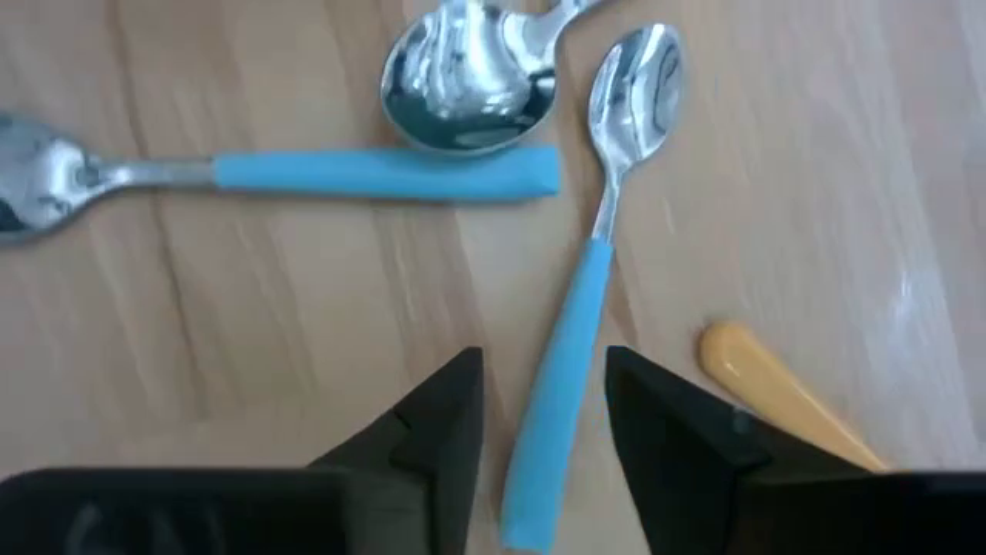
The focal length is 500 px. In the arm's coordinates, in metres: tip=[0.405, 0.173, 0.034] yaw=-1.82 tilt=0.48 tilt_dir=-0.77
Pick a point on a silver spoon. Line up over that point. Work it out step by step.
Silver spoon: at (638, 85)
Spot straight below the gripper: (502, 350)
Offset right in the picture ~ 0.040 m
Offset up in the picture ~ 0.078 m
Picture right, in the arm's axes = (cos(yaw), sin(yaw)) = (cos(-1.82), sin(-1.82)) = (-0.247, -0.969)
Picture up, in the arm's axes = (-sin(yaw), cos(yaw)) = (0.969, -0.247)
Move = offset right * picture right + offset up * picture up = 0.040 * (-0.247, -0.969) + 0.078 * (0.969, -0.247) = (0.066, -0.058) m
Target = tip + move = (0.405, 0.173) + (0.066, -0.058) = (0.471, 0.115) m
Distance to move = sqrt(0.066**2 + (-0.058)**2) = 0.088 m
Already lined up (within 0.02 m)? 0.088 >= 0.02, so no
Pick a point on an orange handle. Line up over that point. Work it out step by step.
Orange handle: at (741, 364)
Spot straight below the gripper: (502, 350)
Offset right in the picture ~ 0.078 m
Offset up in the picture ~ -0.006 m
Picture right, in the arm's axes = (cos(yaw), sin(yaw)) = (cos(-1.82), sin(-1.82)) = (-0.247, -0.969)
Picture up, in the arm's axes = (-sin(yaw), cos(yaw)) = (0.969, -0.247)
Move = offset right * picture right + offset up * picture up = 0.078 * (-0.247, -0.969) + (-0.006) * (0.969, -0.247) = (-0.025, -0.074) m
Target = tip + move = (0.405, 0.173) + (-0.025, -0.074) = (0.380, 0.099) m
Distance to move = sqrt((-0.025)**2 + (-0.074)**2) = 0.078 m
Already lined up (within 0.02 m)? 0.078 >= 0.02, so no
